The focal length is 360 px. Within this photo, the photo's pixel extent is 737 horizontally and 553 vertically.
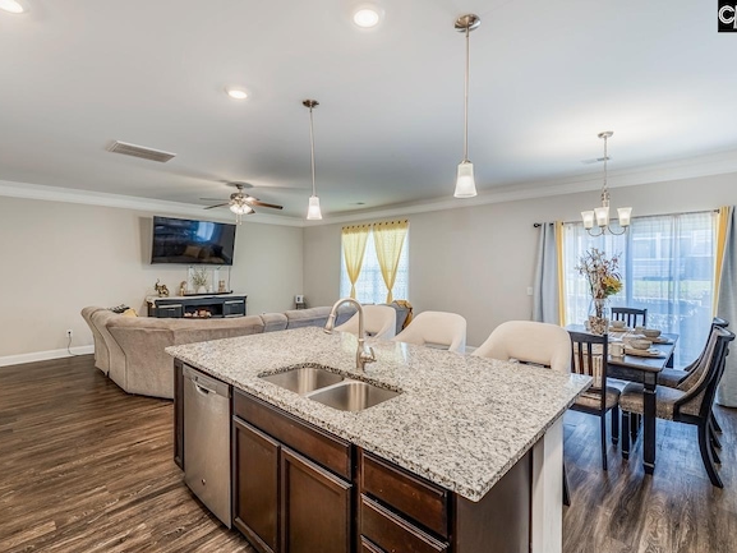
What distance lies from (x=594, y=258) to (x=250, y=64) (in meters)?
3.61

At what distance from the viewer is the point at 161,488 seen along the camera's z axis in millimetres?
2422

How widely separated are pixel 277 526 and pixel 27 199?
6.41 m

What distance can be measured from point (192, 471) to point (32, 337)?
16.6ft

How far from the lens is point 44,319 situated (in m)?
5.56

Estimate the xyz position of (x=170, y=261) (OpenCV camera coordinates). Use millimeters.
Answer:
(-3595, -280, 6613)

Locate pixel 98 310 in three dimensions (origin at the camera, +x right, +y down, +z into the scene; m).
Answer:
(-3.39, 0.43, 4.59)

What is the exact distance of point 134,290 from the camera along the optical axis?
21.0 feet

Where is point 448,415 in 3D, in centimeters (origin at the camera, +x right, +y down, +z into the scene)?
(30, 52, 136)

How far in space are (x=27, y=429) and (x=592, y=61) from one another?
17.3 feet

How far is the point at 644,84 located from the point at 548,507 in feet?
9.04

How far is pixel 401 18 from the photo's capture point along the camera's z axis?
1848 mm

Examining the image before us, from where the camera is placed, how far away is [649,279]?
4.37 meters

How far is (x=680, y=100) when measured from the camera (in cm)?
272

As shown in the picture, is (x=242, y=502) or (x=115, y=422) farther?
(x=115, y=422)

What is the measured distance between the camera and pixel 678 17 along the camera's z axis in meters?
1.82

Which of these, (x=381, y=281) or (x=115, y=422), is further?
(x=381, y=281)

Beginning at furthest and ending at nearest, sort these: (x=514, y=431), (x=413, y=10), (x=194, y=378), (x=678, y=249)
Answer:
(x=678, y=249) → (x=194, y=378) → (x=413, y=10) → (x=514, y=431)

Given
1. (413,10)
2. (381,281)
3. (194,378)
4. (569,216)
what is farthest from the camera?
(381,281)

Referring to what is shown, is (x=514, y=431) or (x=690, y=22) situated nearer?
(x=514, y=431)

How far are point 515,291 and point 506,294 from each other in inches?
5.7

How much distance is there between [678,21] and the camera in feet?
6.06

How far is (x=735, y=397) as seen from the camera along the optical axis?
3812 millimetres
